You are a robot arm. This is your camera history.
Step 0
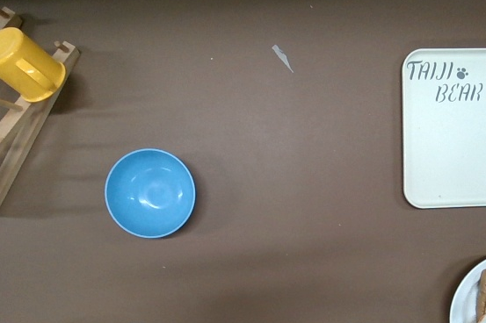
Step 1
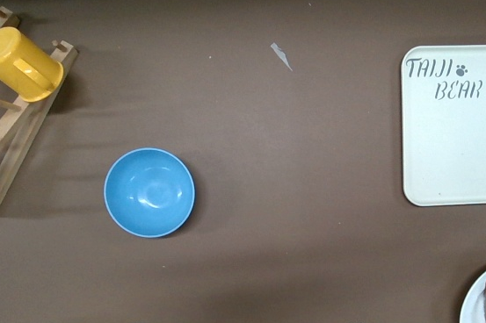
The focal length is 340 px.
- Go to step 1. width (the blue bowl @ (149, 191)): 135 millimeters.
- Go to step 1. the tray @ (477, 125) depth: 570 millimeters.
